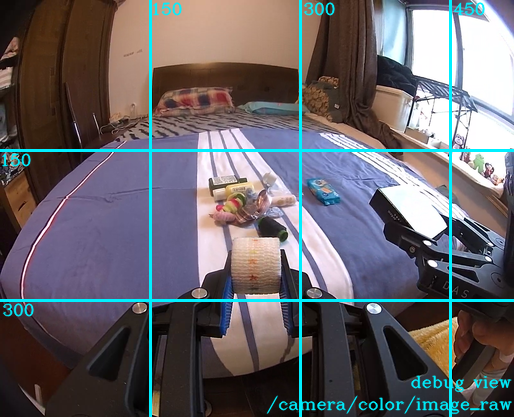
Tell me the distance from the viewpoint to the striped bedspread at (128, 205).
Maybe 0.352 m.

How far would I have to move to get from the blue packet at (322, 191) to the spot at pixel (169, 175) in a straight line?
Looks like 0.378 m.

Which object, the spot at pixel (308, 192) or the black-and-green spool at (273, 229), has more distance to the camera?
The spot at pixel (308, 192) sits farther back.

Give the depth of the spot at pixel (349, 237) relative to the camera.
Close to 0.304 m.

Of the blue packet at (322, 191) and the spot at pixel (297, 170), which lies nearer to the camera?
Closer: the blue packet at (322, 191)

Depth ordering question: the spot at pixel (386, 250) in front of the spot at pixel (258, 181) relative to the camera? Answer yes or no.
Yes

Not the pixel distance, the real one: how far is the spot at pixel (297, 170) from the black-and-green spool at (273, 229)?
The distance is about 0.287 m.

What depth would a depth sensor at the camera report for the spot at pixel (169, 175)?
About 0.476 m.

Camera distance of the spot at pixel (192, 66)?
Its depth is about 1.449 m.

